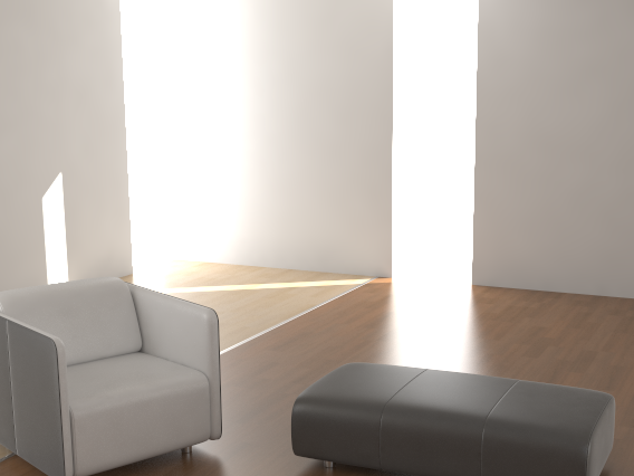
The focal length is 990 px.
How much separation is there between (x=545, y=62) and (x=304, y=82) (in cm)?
205

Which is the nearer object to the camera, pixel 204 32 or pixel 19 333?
pixel 19 333

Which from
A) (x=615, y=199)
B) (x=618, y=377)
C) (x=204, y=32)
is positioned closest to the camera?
(x=618, y=377)

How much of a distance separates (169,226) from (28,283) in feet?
6.47

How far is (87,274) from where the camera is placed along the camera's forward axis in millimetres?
8049

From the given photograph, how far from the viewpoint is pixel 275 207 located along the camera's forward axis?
8692 mm

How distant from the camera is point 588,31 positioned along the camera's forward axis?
24.0 ft

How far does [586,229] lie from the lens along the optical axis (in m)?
7.54

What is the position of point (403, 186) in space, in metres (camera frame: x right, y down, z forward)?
(0.74, -0.44, 8.42)

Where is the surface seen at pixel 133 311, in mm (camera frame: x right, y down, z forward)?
(-878, 353, 4822)

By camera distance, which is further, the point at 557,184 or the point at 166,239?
the point at 166,239

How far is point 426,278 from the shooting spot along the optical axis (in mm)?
8262

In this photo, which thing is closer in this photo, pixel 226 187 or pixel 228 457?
pixel 228 457

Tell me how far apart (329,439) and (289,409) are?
0.92 metres

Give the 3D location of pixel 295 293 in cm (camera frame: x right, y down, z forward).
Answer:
(-17, 43, 776)

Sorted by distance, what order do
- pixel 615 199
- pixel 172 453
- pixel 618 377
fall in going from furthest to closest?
pixel 615 199 > pixel 618 377 > pixel 172 453

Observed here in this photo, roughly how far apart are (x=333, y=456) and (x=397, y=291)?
3714 mm

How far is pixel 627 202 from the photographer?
7371 mm

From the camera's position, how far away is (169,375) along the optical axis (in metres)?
4.36

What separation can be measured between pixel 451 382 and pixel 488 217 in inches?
147

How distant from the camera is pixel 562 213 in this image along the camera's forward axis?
299 inches

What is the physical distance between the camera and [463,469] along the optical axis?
3.91 m

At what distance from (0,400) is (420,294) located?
3.93 m
